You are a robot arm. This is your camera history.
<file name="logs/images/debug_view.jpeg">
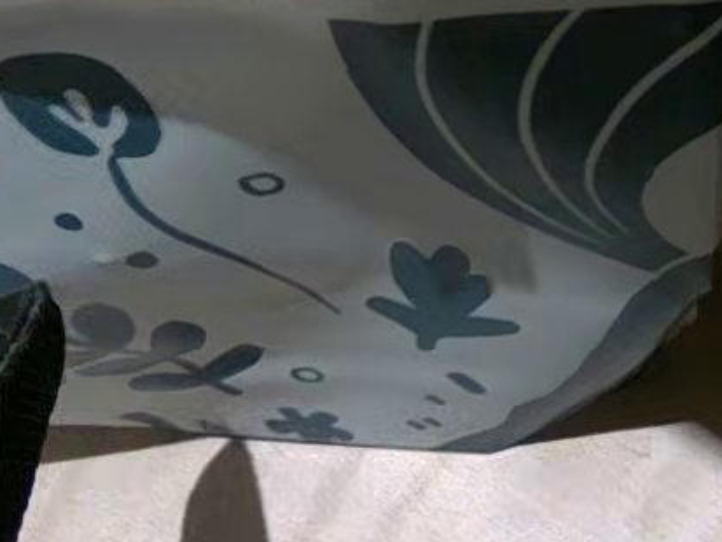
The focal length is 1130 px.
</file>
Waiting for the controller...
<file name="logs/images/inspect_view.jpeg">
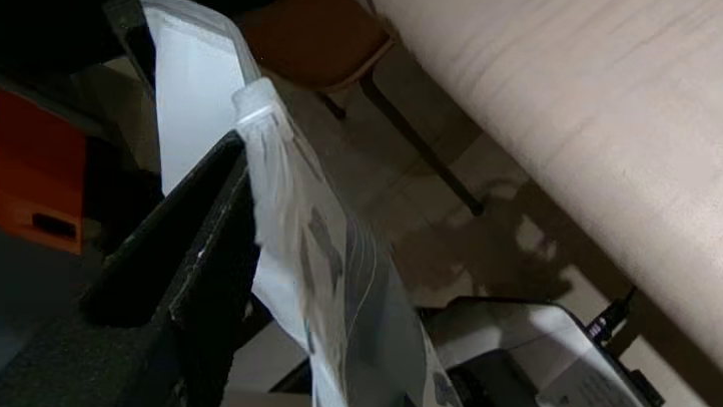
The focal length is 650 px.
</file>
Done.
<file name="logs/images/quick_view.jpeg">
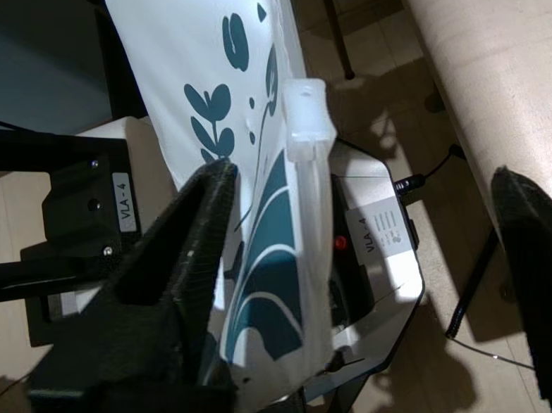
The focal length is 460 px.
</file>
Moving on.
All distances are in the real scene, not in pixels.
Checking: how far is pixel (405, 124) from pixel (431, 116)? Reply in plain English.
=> The direct distance between pixel (405, 124) and pixel (431, 116) works out to 6.5cm.
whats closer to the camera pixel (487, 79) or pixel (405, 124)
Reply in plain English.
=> Between pixel (487, 79) and pixel (405, 124), the one more in the foreground is pixel (487, 79).
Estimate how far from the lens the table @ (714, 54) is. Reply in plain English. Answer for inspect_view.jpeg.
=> Measured from the camera, the table @ (714, 54) is 30.2cm away.
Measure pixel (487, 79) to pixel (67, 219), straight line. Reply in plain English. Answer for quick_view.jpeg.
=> Measured point to point, pixel (487, 79) and pixel (67, 219) are 29.6cm apart.
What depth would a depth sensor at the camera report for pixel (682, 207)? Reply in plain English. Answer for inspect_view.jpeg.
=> The depth of pixel (682, 207) is 29.1cm.
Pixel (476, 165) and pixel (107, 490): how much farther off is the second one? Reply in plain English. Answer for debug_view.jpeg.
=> The range offset of pixel (107, 490) beyond pixel (476, 165) is 7.1cm.
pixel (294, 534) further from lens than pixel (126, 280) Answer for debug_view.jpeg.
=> Yes
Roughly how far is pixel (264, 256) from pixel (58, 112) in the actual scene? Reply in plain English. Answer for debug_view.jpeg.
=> The Euclidean distance from pixel (264, 256) to pixel (58, 112) measures 2.7cm.
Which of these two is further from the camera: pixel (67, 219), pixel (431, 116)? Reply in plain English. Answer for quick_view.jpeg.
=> Comparing pixel (67, 219) with pixel (431, 116), the object at greater depth is pixel (431, 116).
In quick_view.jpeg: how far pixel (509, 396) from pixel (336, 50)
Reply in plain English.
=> Taking depth into account, pixel (509, 396) and pixel (336, 50) are 88.1cm apart.
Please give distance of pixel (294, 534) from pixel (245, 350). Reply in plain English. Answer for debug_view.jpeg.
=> A straight line from pixel (294, 534) to pixel (245, 350) would be 3.9cm long.
